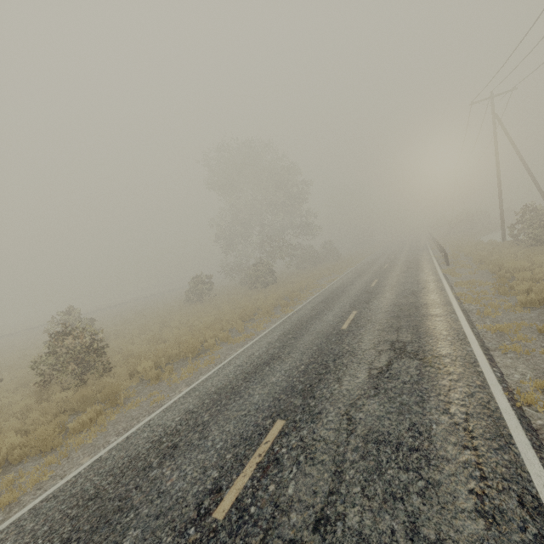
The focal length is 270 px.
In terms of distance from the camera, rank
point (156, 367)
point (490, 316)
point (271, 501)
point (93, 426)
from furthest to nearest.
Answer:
1. point (156, 367)
2. point (490, 316)
3. point (93, 426)
4. point (271, 501)

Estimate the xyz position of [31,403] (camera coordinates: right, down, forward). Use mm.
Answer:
(-7918, 4330, 8969)

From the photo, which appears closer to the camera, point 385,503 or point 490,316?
point 385,503

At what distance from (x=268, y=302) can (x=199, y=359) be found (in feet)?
25.8

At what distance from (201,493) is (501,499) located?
3821 mm

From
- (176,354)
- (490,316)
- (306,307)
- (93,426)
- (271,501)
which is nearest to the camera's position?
(271,501)

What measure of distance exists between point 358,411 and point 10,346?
32356 millimetres

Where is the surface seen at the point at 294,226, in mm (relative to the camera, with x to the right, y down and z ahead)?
(2810, -5674, 33938)

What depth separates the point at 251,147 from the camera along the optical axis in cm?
3391

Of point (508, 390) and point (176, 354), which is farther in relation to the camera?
point (176, 354)

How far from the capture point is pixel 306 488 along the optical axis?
3.69 meters

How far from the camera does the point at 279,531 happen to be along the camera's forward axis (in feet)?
10.5

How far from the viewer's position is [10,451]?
6.61 meters

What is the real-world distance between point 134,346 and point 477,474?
48.0ft

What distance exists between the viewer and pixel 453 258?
20750mm

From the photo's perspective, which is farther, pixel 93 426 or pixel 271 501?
pixel 93 426

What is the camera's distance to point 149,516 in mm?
3793

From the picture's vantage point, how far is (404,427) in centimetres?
445

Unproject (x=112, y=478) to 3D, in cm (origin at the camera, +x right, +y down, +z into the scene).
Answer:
(-281, 364, 480)

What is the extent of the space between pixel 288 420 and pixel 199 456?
1704 mm

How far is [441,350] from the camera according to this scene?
6805mm
